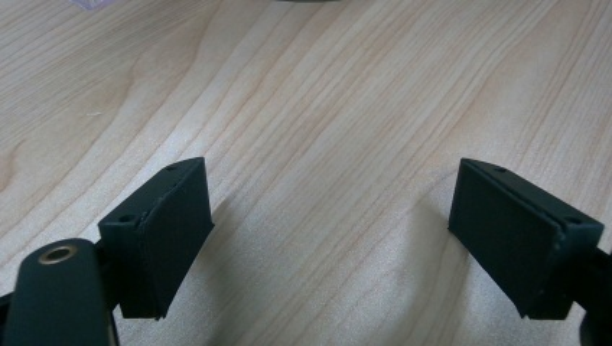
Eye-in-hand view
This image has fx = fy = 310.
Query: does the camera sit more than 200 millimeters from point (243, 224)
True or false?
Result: False
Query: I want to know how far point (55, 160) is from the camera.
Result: About 114 millimeters
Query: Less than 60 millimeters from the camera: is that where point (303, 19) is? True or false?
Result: False
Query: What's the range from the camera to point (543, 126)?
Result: About 121 millimeters
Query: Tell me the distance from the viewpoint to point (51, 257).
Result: About 61 millimeters
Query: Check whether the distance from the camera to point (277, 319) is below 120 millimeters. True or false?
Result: True
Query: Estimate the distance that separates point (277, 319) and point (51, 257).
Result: About 58 millimeters
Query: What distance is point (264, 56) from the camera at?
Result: About 136 millimeters
